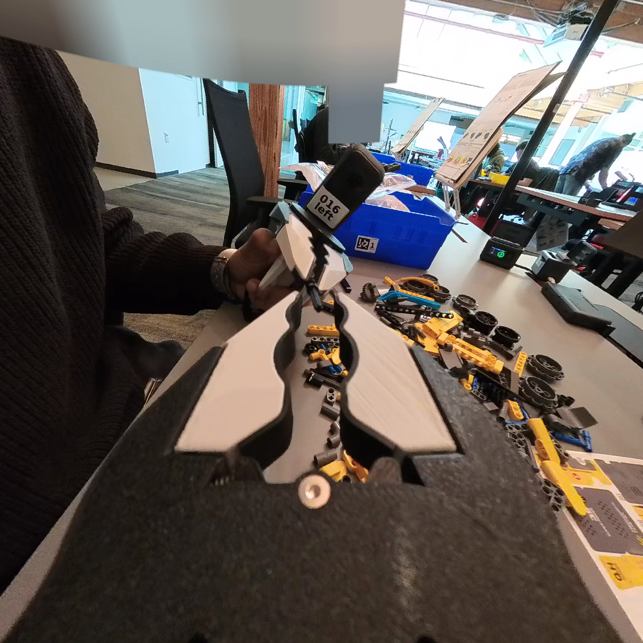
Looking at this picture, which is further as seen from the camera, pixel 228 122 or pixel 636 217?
pixel 228 122

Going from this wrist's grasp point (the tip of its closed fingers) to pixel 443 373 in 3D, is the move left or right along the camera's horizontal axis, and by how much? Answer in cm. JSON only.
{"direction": "right", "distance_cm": 3.8}

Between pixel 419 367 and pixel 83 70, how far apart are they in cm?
479.5

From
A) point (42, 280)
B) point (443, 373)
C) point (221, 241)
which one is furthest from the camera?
point (221, 241)

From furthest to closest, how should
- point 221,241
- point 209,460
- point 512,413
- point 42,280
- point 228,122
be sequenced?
point 221,241 > point 228,122 > point 512,413 > point 42,280 > point 209,460

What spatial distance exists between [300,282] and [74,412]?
0.221 meters

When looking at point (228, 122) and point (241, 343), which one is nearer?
point (241, 343)

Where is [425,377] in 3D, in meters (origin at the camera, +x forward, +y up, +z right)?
(0.083, -0.017, 0.032)

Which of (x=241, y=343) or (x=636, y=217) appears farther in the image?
(x=636, y=217)

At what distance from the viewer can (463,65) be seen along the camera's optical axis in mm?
4819

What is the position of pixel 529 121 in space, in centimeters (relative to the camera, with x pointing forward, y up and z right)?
(481.5, 356.5, 371.5)

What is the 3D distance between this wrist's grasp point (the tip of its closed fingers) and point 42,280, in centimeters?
19.3

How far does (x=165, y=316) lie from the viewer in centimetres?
136.4

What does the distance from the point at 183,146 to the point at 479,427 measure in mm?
5149

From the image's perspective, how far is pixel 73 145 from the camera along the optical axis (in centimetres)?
20.8

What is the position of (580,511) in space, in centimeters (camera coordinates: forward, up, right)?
(19.3, -13.6, 18.5)

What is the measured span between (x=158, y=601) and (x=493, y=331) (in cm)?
44.4

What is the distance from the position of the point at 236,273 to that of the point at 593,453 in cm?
38.9

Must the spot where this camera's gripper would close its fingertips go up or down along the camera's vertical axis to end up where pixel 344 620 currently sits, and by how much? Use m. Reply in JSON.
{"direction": "down", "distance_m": 0.057}

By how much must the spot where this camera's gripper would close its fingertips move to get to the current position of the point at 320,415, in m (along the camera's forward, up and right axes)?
(0.078, -0.095, 0.000)

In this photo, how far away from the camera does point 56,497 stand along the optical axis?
0.182 meters

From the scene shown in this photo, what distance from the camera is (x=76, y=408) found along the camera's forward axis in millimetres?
226

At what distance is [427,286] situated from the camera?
0.454m

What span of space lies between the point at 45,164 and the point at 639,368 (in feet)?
2.293

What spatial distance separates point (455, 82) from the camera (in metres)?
4.966

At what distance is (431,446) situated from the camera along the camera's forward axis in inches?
2.54

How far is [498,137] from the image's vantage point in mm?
1024
